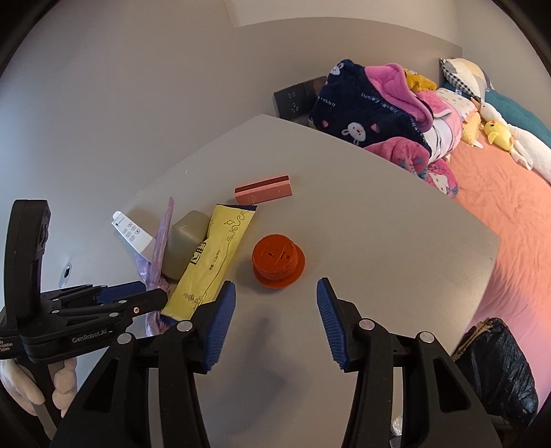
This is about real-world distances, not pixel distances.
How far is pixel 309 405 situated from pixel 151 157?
17.39 inches

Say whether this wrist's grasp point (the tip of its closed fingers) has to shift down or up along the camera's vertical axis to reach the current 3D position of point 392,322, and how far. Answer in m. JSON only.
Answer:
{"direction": "down", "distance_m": 0.034}

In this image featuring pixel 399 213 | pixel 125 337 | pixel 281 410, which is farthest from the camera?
pixel 399 213

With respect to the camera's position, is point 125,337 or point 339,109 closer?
point 125,337

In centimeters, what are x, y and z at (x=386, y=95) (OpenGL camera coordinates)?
(22.2, 27.5, -31.7)

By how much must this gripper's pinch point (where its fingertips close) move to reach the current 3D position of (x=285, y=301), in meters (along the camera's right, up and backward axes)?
(0.007, -0.021, -0.042)

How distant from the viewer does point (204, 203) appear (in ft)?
0.903

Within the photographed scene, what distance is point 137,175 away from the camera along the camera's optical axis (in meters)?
0.340

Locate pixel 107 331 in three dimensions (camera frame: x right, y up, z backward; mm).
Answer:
(-105, -62, -88)

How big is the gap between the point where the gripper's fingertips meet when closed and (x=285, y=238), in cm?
5.2

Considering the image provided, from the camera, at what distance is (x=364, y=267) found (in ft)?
0.561

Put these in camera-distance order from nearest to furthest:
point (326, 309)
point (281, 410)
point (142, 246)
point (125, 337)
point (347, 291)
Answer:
point (125, 337) < point (326, 309) < point (281, 410) < point (347, 291) < point (142, 246)

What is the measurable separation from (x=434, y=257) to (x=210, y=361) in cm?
19.5

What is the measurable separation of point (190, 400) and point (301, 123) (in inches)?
21.88

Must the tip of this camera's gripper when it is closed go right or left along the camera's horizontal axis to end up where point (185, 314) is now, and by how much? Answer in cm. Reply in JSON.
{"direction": "left", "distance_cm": 8.0}

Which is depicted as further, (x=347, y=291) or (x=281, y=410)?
(x=347, y=291)

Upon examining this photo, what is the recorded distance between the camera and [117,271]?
0.242 meters

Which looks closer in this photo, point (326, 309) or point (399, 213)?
point (326, 309)

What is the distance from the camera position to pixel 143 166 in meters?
0.338

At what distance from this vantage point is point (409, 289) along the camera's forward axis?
147mm

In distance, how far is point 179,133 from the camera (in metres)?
0.347

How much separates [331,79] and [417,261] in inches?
16.58

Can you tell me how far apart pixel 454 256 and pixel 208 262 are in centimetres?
23.3

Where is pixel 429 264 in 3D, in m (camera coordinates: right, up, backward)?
(0.138, -0.029, -0.153)

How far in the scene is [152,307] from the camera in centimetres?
14.9

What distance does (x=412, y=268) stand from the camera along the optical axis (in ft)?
0.513

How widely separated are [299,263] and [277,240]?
0.026 meters
